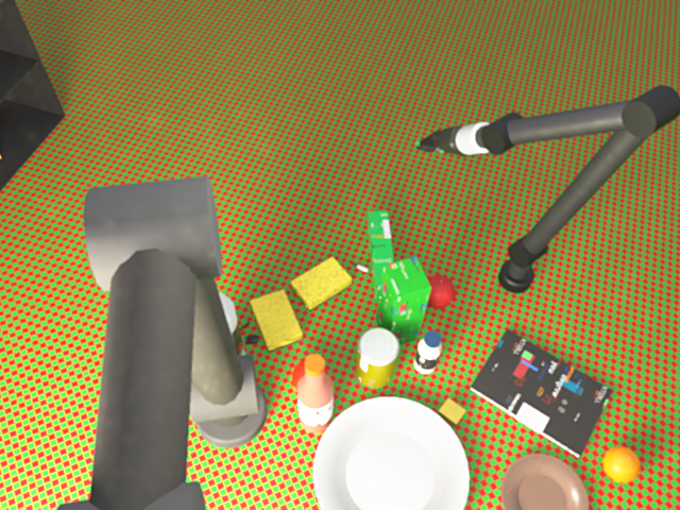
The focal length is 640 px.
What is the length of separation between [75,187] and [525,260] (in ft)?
3.295

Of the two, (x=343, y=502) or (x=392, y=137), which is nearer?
(x=343, y=502)

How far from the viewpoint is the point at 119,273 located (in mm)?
566

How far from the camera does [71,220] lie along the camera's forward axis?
1.418 m

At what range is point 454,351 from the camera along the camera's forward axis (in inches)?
49.38

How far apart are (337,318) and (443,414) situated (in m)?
0.287

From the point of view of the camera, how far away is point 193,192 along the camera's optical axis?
58.0 centimetres

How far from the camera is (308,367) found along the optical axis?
979mm

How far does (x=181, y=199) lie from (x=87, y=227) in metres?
0.082

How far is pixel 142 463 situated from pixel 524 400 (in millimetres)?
853

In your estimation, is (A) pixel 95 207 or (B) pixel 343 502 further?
(B) pixel 343 502

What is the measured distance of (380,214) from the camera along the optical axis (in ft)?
4.554

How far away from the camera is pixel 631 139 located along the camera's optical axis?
0.899 m

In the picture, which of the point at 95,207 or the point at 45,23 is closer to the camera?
the point at 95,207

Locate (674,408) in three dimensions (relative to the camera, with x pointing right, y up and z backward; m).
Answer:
(0.636, -0.292, -1.194)

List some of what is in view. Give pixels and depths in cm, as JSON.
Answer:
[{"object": "book", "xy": [542, 392], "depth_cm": 119.6}, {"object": "bottle", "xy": [315, 396], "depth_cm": 103.2}, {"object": "sponge", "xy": [276, 320], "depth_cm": 125.7}]

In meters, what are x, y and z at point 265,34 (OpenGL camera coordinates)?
(-0.211, 0.622, -1.806)

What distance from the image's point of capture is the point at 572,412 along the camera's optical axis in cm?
117.5
